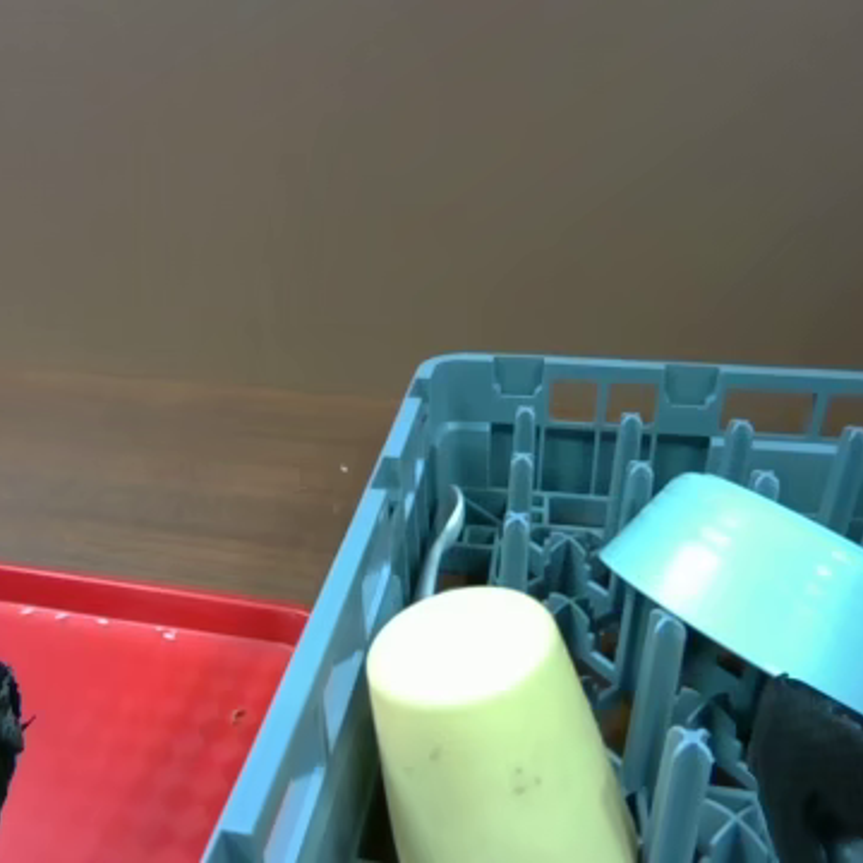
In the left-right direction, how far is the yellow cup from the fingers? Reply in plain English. For the yellow cup: 3 cm right.
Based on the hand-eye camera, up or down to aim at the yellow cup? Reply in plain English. I'd say down.
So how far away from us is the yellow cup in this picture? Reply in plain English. Roughly 20 cm.
